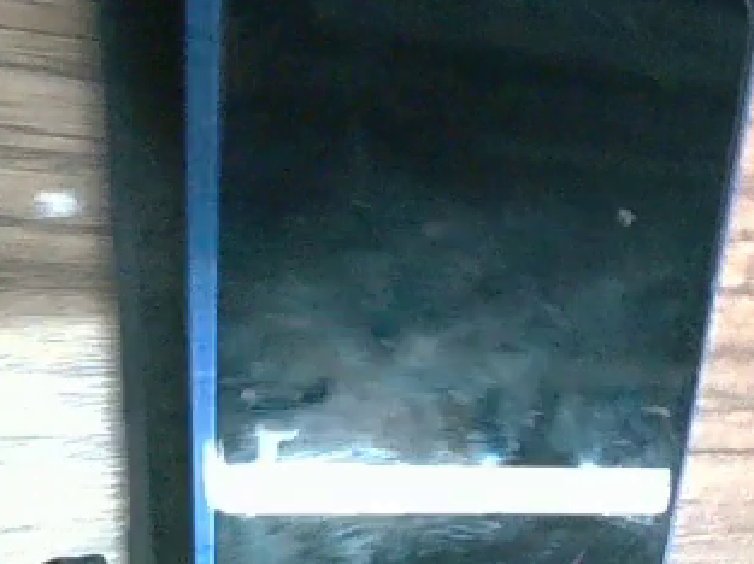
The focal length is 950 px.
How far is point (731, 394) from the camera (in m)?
0.171
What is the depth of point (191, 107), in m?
0.105
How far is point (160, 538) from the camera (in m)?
0.138
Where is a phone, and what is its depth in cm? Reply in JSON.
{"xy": [468, 116], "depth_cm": 11.5}
